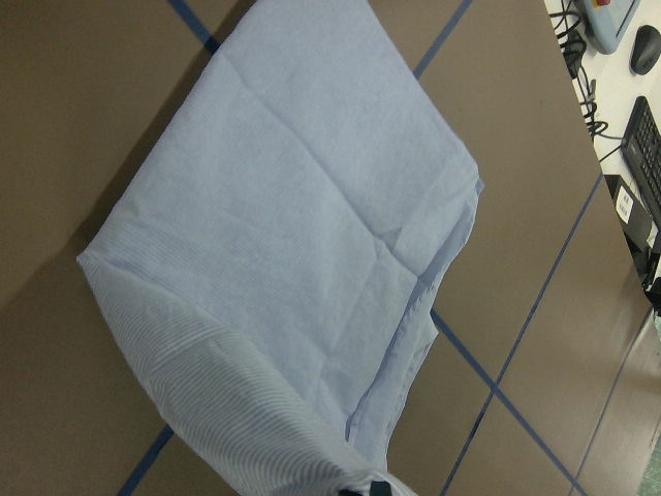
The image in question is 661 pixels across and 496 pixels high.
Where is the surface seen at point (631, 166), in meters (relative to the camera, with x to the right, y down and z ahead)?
(0.678, -0.190, 1.081)

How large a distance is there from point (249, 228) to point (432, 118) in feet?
0.786

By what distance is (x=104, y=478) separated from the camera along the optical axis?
33.6cm

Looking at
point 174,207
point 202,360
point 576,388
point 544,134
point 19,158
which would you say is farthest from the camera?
point 576,388

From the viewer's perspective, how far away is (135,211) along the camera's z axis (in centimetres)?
32.4

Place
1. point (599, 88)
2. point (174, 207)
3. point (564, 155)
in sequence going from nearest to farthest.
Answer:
point (174, 207)
point (564, 155)
point (599, 88)

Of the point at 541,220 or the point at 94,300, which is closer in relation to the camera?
the point at 94,300

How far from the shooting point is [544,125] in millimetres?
653

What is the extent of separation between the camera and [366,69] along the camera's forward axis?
0.435 m

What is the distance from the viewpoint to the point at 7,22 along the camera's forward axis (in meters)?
0.266

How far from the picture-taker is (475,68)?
0.539 m

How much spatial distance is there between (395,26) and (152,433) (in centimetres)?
40.9

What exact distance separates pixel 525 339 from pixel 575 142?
0.995 ft

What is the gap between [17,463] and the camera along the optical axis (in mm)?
299

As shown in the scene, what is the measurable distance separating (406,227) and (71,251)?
1.017ft

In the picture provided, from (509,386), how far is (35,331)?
0.604 m

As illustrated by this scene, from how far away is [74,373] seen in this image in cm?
31.4

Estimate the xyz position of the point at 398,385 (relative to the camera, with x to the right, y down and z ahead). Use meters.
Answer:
(0.071, 0.144, 0.512)

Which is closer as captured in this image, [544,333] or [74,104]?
[74,104]

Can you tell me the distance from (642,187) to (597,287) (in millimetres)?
442

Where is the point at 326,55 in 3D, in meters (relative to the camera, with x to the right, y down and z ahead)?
(-0.004, -0.165, 0.406)

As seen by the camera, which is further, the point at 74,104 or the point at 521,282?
the point at 521,282

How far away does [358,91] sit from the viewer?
0.433 meters
